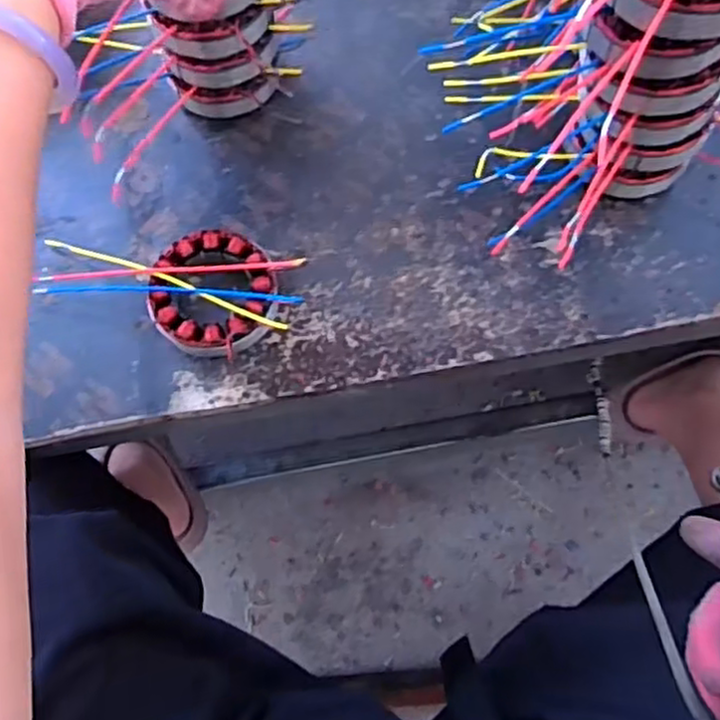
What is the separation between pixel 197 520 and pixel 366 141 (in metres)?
0.496

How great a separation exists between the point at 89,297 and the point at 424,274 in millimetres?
242

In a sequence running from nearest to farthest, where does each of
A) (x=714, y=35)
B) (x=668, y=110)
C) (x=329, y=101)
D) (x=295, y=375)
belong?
(x=714, y=35) → (x=668, y=110) → (x=295, y=375) → (x=329, y=101)

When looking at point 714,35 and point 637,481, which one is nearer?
point 714,35

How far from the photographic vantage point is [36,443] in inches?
19.11

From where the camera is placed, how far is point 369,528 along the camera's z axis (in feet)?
3.344

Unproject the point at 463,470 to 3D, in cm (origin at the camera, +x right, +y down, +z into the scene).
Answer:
(14.8, 15.8, 101.9)

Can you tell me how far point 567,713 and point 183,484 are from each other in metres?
0.483

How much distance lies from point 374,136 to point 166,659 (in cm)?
40.8

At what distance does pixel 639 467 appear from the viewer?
991 mm

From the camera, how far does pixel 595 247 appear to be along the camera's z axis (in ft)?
1.710

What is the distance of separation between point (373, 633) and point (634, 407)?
0.453 m

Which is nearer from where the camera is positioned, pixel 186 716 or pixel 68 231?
pixel 186 716

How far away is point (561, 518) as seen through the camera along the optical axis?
1.001m

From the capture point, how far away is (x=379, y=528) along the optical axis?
1.020 meters

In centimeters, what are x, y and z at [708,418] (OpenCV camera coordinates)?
(39.2, 6.5, 80.2)

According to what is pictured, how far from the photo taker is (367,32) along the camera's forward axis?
0.576 m

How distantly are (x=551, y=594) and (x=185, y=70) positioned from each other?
0.777m

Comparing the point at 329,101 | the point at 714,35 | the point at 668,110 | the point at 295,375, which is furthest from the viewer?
the point at 329,101

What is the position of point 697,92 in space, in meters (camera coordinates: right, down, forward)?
(0.204, -0.162, 0.432)

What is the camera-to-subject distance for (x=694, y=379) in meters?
0.806

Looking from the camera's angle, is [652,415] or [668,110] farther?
[652,415]

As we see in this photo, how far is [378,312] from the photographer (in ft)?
1.669
